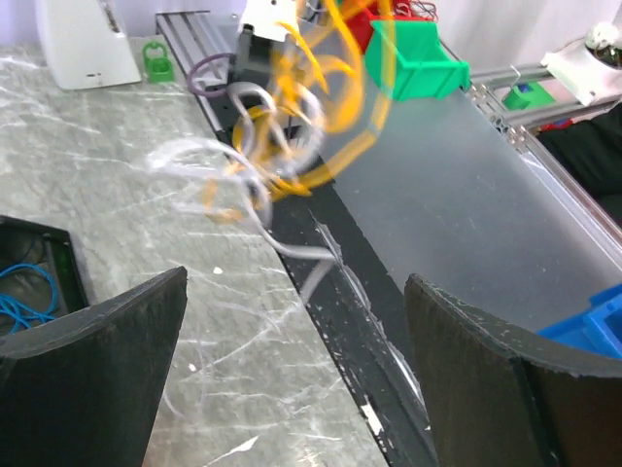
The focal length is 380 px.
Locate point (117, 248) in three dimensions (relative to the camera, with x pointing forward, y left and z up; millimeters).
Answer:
(410, 209, -14)

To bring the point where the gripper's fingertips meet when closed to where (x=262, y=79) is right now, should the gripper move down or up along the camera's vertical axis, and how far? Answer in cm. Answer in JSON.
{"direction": "up", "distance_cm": 19.1}

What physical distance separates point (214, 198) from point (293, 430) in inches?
10.92

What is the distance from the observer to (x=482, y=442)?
0.267 ft

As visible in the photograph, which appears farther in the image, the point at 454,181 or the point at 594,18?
the point at 594,18

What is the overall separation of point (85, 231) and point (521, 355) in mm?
444

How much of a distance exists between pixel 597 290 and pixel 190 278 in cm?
57.7

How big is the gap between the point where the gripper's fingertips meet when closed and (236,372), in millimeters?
265

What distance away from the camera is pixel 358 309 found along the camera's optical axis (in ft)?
1.457

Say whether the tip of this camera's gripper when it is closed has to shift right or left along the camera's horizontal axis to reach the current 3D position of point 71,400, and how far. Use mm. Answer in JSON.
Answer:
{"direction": "left", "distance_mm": 44}

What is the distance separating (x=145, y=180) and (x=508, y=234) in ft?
1.696

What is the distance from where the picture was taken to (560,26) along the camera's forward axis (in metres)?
1.301

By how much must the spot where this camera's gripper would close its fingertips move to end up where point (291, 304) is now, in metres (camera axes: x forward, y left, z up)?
(0.279, 0.015, -0.059)

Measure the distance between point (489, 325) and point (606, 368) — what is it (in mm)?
32

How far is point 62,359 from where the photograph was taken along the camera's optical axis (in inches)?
2.97

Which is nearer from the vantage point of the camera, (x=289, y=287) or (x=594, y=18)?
(x=289, y=287)

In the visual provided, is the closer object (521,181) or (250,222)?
(250,222)

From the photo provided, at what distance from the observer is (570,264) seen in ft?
1.883

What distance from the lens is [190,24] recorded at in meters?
0.637

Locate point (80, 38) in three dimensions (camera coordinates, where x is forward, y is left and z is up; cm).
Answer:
(46.4, 28.3, 24.4)

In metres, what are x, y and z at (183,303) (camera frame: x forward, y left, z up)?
(0.146, 0.049, -0.026)

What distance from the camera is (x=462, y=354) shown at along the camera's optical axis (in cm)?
9.2

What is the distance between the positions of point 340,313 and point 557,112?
2.234 feet

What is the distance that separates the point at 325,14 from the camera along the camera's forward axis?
714 millimetres

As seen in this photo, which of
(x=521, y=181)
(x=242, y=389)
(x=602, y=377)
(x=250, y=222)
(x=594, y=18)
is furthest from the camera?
(x=594, y=18)

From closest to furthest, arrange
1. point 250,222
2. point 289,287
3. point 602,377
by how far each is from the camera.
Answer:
1. point 602,377
2. point 289,287
3. point 250,222

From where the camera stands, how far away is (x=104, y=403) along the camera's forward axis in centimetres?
9.1
